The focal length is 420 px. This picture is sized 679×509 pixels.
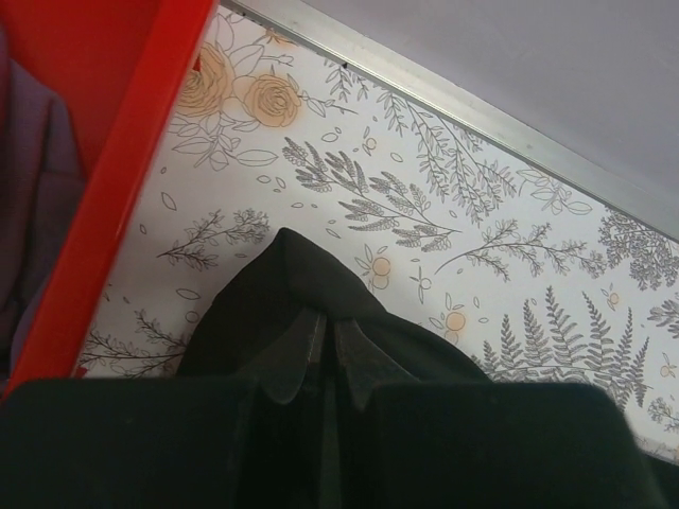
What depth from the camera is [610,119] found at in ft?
0.795

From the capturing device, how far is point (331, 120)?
8.68 inches

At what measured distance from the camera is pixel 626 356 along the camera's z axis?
0.935ft

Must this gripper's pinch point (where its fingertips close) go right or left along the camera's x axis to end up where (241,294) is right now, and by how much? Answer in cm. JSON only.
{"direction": "left", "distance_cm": 4.2}

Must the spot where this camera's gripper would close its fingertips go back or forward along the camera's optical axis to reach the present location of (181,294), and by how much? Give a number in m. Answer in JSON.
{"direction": "forward", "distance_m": 0.051}

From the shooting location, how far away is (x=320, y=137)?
8.61 inches

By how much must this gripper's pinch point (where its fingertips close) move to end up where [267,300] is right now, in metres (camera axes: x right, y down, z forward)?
(-0.028, 0.001, 0.041)

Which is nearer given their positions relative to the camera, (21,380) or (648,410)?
(21,380)

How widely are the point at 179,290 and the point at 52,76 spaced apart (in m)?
0.107

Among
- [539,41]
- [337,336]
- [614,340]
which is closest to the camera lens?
[337,336]

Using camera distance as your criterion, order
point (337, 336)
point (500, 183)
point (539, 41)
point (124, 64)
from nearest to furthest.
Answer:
point (337, 336)
point (124, 64)
point (539, 41)
point (500, 183)

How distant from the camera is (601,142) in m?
0.267

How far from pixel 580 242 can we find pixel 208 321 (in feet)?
0.780

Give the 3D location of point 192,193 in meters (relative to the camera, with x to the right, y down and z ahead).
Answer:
(-0.067, -0.031, 0.201)

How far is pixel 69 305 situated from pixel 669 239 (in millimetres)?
369

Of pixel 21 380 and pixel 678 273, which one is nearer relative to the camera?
pixel 21 380

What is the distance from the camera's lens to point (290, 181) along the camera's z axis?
215 millimetres

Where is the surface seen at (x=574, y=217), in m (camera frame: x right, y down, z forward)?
(0.159, -0.026, 0.269)

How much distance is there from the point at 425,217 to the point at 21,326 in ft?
0.631

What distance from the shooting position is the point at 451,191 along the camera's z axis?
0.795 ft

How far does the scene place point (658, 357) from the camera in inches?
11.56

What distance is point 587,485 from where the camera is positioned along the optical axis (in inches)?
1.13

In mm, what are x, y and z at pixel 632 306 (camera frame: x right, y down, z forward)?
(210, 34, 286)

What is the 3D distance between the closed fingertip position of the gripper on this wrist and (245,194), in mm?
88

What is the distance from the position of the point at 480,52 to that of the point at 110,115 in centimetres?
19.1

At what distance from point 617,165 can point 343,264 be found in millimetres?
210
